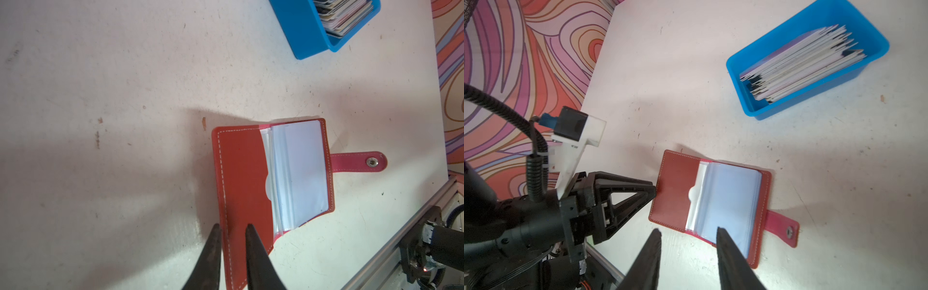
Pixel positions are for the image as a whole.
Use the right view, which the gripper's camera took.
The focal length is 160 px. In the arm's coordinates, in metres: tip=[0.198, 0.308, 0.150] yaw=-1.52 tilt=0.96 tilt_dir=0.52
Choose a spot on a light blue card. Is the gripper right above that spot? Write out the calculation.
Light blue card: at (729, 201)
Going straight down, the gripper lands at: (742, 221)
Gap right in the image ≈ -0.013 m
Gap up in the image ≈ 0.023 m
Image right, in the arm's axes = (cos(yaw), sin(yaw)) = (cos(-1.52), sin(-1.52)) = (0.051, -0.999)
Image up, in the arm's axes = (-sin(yaw), cos(yaw)) = (0.999, 0.051)
Move = gap right × image right + gap up × image up = -0.013 × (0.051, -0.999) + 0.023 × (0.999, 0.051) = (0.022, 0.014) m
New position = tip + move = (0.198, 0.308) + (0.022, 0.014) = (0.220, 0.322) m
Distance to move = √(0.022² + 0.014²) = 0.026 m
Lined up (within 0.02 m)? 0.026 ≥ 0.02, so no
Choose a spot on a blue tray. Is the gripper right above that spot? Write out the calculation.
Blue tray: at (740, 83)
Going straight down, the gripper lands at: (742, 221)
Gap right in the image ≈ 0.025 m
Gap up in the image ≈ 0.160 m
Image right, in the arm's axes = (cos(yaw), sin(yaw)) = (cos(-1.52), sin(-1.52)) = (0.051, -0.999)
Image up, in the arm's axes = (-sin(yaw), cos(yaw)) = (0.999, 0.051)
Move = gap right × image right + gap up × image up = 0.025 × (0.051, -0.999) + 0.160 × (0.999, 0.051) = (0.161, -0.017) m
New position = tip + move = (0.198, 0.308) + (0.161, -0.017) = (0.359, 0.291) m
Distance to move = √(0.161² + (-0.017)²) = 0.162 m
Lined up (within 0.02 m)? 0.162 ≥ 0.02, so no
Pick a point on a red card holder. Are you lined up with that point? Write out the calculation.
Red card holder: at (677, 185)
Going straight down, the gripper lands at: (742, 221)
Gap right in the image ≈ -0.085 m
Gap up in the image ≈ 0.043 m
Image right, in the arm's axes = (cos(yaw), sin(yaw)) = (cos(-1.52), sin(-1.52)) = (0.051, -0.999)
Image up, in the arm's axes = (-sin(yaw), cos(yaw)) = (0.999, 0.051)
Move = gap right × image right + gap up × image up = -0.085 × (0.051, -0.999) + 0.043 × (0.999, 0.051) = (0.039, 0.087) m
New position = tip + move = (0.198, 0.308) + (0.039, 0.087) = (0.237, 0.395) m
Distance to move = √(0.039² + 0.087²) = 0.095 m
Lined up (within 0.02 m)? 0.095 ≥ 0.02, so no
